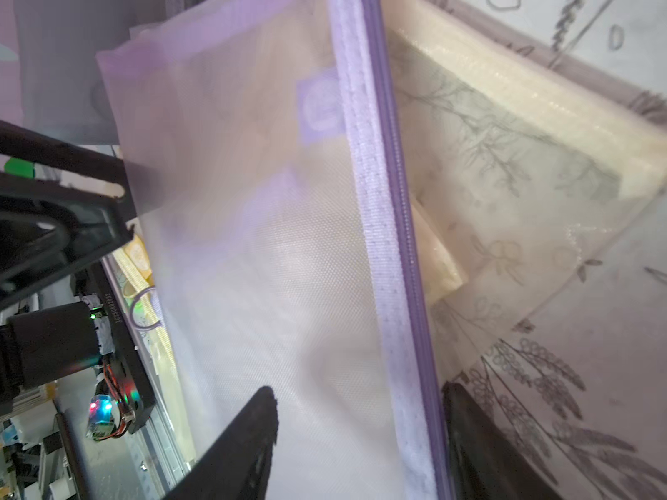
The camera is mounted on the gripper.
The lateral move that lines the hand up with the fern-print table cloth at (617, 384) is 6.7 centimeters right.
